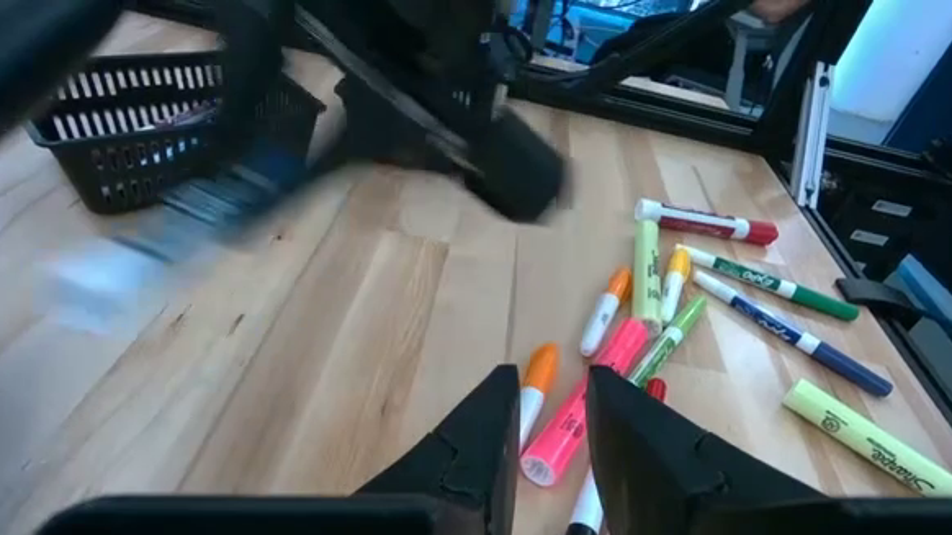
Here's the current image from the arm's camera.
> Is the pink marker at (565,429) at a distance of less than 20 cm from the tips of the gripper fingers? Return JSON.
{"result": true}
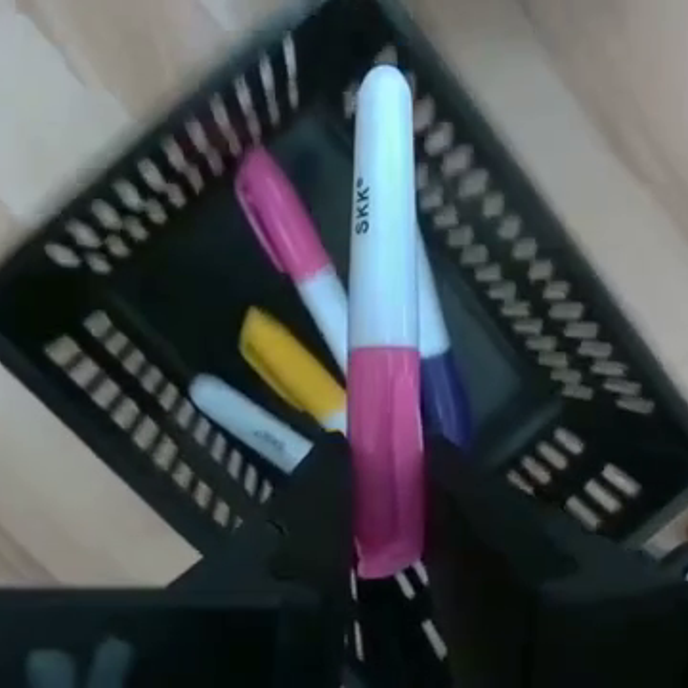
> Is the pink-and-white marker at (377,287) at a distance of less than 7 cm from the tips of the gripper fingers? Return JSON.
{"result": true}
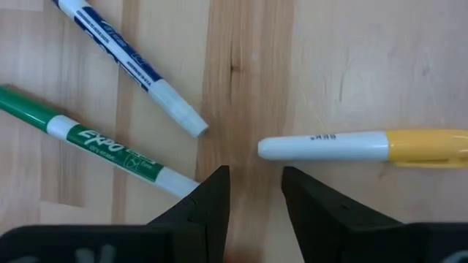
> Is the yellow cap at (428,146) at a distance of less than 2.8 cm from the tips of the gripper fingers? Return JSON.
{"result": false}
